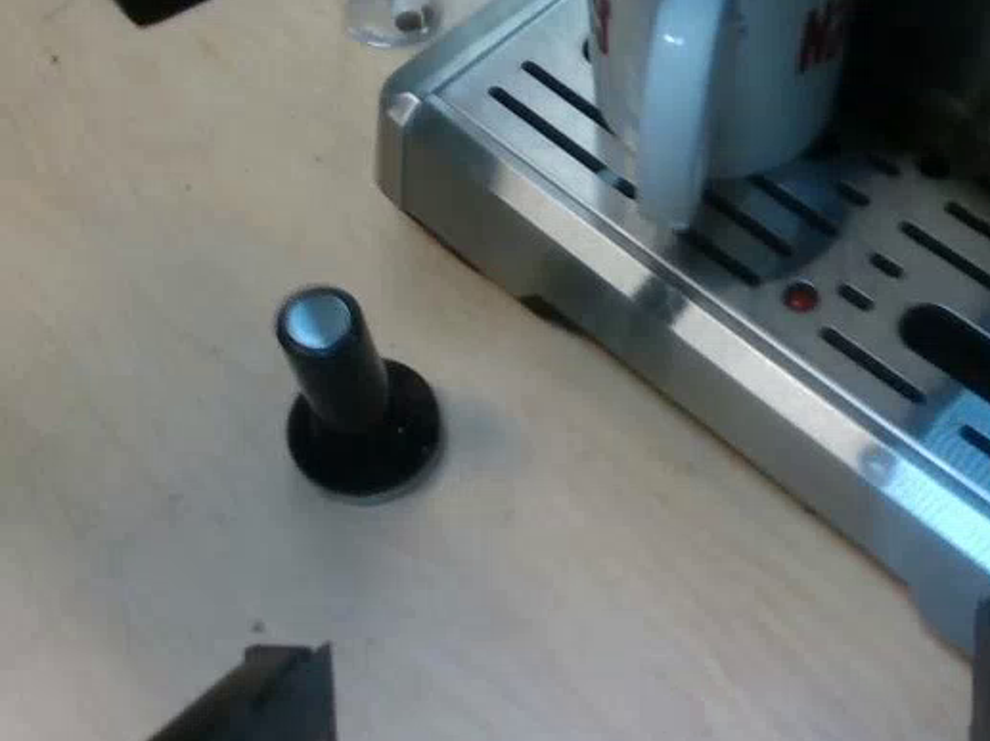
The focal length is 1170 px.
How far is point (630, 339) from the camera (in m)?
0.370
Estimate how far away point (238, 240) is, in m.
0.431
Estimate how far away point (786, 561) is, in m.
0.371
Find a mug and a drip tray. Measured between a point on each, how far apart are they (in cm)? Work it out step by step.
Mug: at (766, 62), depth ≈ 32.8 cm
Drip tray: at (632, 330), depth ≈ 36.5 cm
Gap across the image ≈ 8.0 cm
Depth gap = 36.5 - 32.8 = 3.7 cm
Distance = √(gap across the image² + depth gap²) = √(8.0² + 3.7²) = 8.8 cm
